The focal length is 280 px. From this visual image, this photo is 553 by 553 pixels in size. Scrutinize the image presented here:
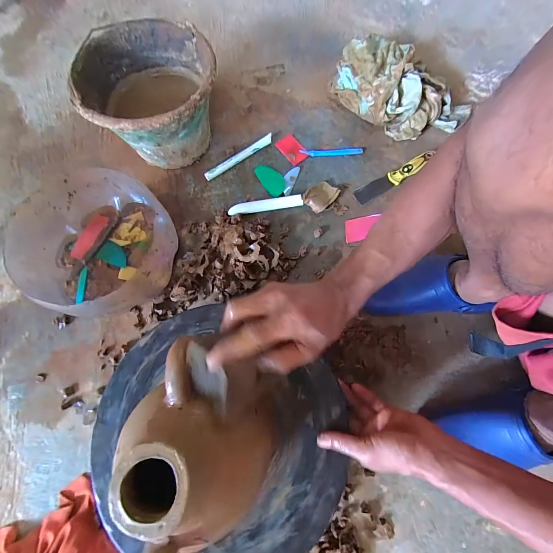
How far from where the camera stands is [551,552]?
0.25 m

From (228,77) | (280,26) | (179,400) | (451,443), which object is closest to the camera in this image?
(179,400)

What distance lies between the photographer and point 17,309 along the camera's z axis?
533mm

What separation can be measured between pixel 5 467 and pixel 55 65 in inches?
37.81

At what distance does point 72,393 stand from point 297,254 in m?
0.47

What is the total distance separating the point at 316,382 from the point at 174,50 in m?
0.68

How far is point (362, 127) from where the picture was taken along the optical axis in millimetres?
633

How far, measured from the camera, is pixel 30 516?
1.418ft

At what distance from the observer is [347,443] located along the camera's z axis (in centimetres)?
34.8

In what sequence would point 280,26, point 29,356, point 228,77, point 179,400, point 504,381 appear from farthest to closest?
1. point 280,26
2. point 228,77
3. point 29,356
4. point 504,381
5. point 179,400

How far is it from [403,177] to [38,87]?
0.92 metres

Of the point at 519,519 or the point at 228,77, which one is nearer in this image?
the point at 519,519

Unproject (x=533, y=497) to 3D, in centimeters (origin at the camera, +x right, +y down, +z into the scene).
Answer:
(24.3, 21.0, 26.9)

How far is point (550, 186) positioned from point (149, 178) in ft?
2.22

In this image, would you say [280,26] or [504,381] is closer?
[504,381]

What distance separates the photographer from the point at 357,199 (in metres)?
0.58

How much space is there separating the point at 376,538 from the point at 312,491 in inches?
6.07

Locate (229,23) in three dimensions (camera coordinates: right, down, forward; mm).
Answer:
(-123, -665, 745)

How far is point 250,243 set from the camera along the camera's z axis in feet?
1.71

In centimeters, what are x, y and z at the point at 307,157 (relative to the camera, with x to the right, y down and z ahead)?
(6.6, -25.9, 61.5)

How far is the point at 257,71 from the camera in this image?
71.3 centimetres

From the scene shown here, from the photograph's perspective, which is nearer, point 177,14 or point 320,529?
point 320,529

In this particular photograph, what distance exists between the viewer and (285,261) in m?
0.55
